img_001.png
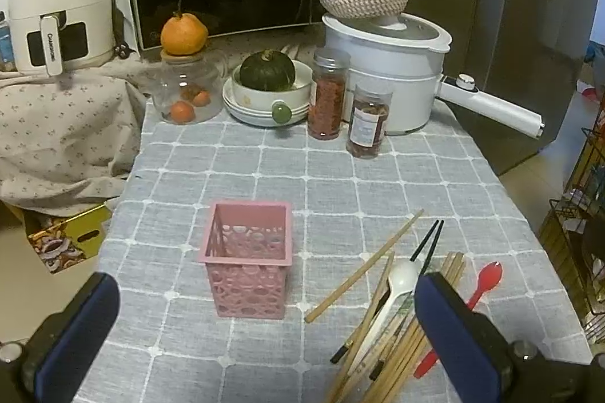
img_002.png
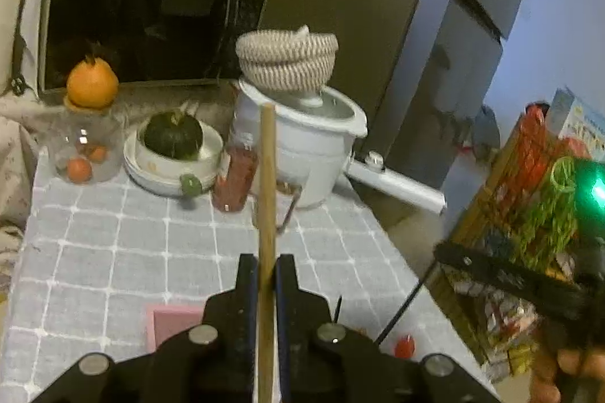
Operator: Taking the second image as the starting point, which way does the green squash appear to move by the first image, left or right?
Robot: right
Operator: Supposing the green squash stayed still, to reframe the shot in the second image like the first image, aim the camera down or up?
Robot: down
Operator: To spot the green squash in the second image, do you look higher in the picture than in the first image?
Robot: no
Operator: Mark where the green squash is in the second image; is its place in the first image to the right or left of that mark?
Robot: right
